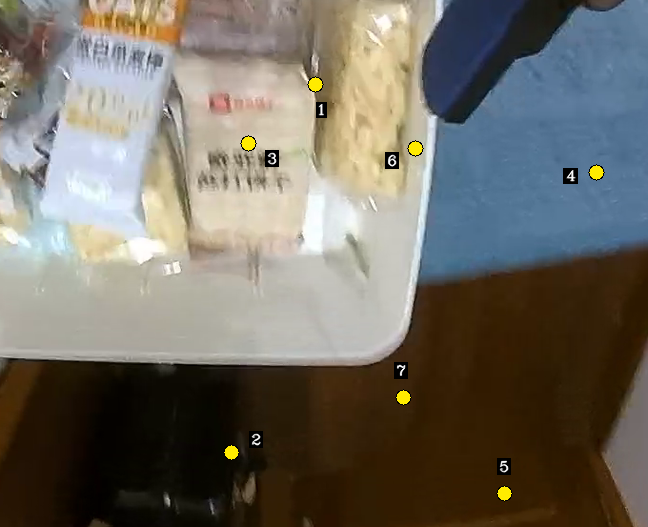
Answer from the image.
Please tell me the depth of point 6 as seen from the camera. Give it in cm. 23 centimeters
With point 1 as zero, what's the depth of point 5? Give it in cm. 111 centimeters
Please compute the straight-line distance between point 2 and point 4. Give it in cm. 83 centimeters
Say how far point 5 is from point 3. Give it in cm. 136 centimeters
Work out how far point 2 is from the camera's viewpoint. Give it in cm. 99 centimeters
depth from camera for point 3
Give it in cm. 25 centimeters
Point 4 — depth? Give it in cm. 33 centimeters
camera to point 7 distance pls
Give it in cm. 132 centimeters
